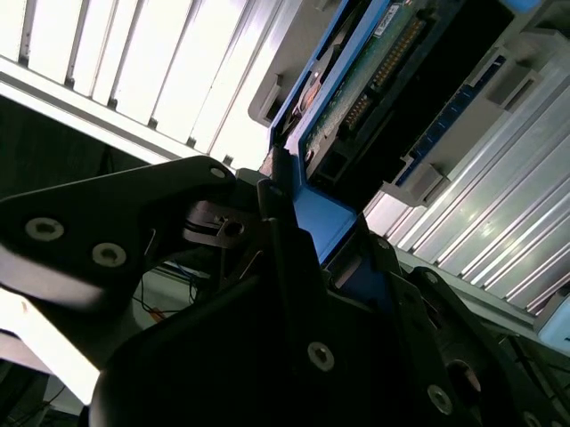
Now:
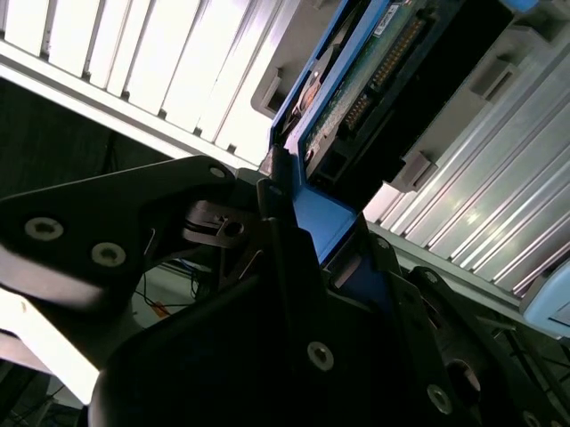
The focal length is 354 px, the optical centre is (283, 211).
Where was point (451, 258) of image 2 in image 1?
[461, 274]
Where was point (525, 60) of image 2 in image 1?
[546, 65]
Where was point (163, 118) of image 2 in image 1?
[154, 128]
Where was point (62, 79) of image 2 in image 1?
[44, 86]
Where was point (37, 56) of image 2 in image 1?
[16, 61]
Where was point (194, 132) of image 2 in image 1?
[187, 143]
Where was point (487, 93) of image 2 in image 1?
[506, 102]
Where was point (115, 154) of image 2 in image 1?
[112, 160]
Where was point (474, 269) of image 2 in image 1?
[486, 286]
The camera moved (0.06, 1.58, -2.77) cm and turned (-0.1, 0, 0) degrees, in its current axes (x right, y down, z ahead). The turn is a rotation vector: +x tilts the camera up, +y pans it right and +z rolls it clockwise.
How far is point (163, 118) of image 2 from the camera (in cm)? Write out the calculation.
Match in image 1: (154, 128)
Lens distortion: small
With the camera's turn undone = (154, 128) rotated by (0.1, 0, 0) degrees = (154, 127)
Shift in x = 154 − 163 = -9 px, too small to triangulate
Depth ≈ 37.1 cm
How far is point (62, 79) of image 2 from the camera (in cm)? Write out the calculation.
Match in image 1: (44, 86)
Lens distortion: small
With the camera's turn undone = (44, 86) rotated by (0.1, 0, 0) degrees = (44, 85)
Shift in x = 44 − 62 = -18 px
Pixels from centre = 44 − 283 = -239 px
Depth = (focal length × move right − pixels from centre × move ahead) / shift = (354 × 0.06 − (-239) × (-2.77)) / (-18) = (21.24 − 662.03) / (-18) = -640.79 / (-18) = 35.6 cm
